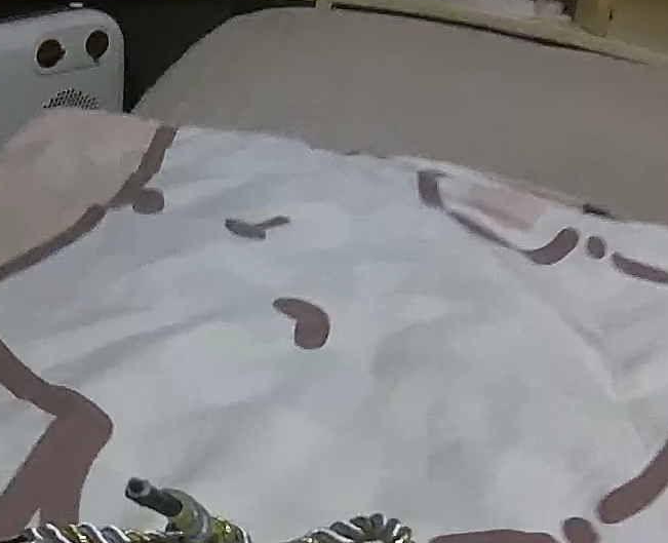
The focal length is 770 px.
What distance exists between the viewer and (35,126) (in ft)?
1.345

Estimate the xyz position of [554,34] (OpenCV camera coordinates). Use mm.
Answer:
(280, -302, 899)

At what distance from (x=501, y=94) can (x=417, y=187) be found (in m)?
0.292

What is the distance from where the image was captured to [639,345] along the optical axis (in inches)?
13.16

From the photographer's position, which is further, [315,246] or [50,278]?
[315,246]

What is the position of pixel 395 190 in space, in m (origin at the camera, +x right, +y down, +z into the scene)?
(0.034, -0.044, 0.410)

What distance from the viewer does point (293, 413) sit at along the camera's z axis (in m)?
0.253

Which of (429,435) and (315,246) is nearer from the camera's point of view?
(429,435)

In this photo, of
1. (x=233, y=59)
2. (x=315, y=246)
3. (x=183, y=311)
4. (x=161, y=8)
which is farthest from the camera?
(x=161, y=8)

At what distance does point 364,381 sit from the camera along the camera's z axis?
0.911ft

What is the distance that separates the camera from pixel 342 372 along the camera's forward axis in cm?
28.0

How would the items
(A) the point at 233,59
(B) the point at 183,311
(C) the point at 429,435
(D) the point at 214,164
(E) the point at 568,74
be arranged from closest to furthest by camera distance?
(C) the point at 429,435
(B) the point at 183,311
(D) the point at 214,164
(A) the point at 233,59
(E) the point at 568,74

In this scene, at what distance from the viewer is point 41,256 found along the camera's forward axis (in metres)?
0.309

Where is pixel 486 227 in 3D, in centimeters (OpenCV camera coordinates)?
(8.1, -2.5, 39.9)

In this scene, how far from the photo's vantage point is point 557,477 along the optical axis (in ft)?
0.820

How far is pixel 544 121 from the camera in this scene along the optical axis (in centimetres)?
62.3

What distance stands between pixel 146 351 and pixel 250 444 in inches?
2.18

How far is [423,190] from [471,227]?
0.037m

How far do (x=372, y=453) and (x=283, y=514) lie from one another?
0.044 metres

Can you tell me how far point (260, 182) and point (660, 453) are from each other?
23.3 centimetres

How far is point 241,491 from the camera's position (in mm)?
215

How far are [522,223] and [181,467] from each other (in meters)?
0.258

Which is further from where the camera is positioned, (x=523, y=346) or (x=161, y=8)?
(x=161, y=8)
